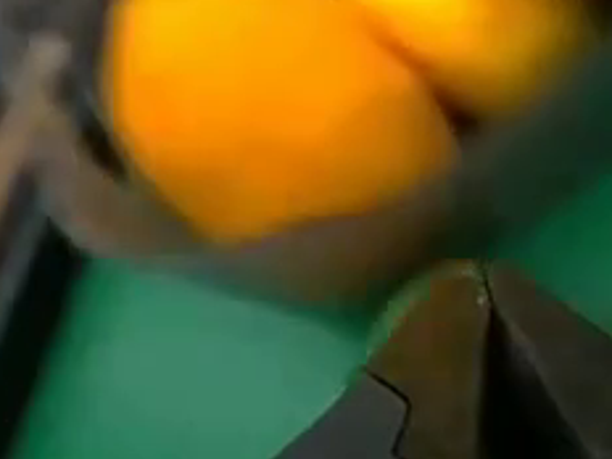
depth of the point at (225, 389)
216 mm.

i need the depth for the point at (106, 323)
235 mm.

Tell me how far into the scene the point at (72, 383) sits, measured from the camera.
233 mm.

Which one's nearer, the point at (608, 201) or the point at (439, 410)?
The point at (439, 410).

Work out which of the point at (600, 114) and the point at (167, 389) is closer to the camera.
The point at (600, 114).

